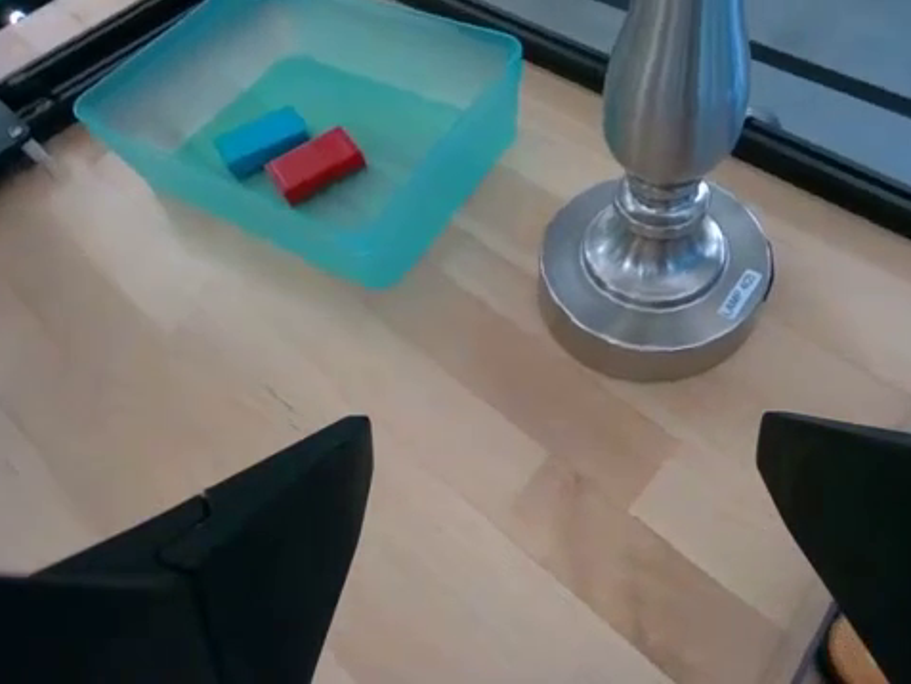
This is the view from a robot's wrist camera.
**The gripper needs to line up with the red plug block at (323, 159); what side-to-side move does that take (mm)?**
145 millimeters left

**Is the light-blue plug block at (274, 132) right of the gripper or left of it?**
left

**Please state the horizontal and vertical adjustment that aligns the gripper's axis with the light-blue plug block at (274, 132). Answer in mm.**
187 millimeters left, 37 millimeters up

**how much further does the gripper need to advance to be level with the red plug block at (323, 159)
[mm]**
352 millimeters

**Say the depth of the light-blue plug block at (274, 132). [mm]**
452 millimeters

